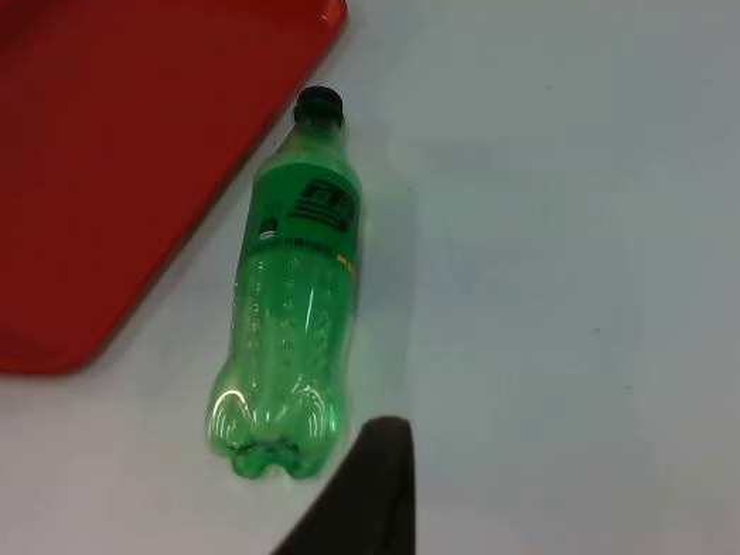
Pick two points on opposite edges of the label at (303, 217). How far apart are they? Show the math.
Physical span ≈ 5.8 cm
Opposite edges: (249, 210), (358, 224)
Span in the image = √((358 − 249)² + (224 − 210)²) = 110 px
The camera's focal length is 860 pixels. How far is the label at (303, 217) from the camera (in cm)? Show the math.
Distance from the camera = focal length × physical span / span in the image = 860 × 5.8 / 110 = 45.3 cm
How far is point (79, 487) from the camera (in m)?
0.416
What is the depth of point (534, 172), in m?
0.539
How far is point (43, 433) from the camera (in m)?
0.436
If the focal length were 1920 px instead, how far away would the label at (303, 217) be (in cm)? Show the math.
Distance from the camera = focal length × physical span / span in the image = 1920 × 5.8 / 110 = 101.2 cm
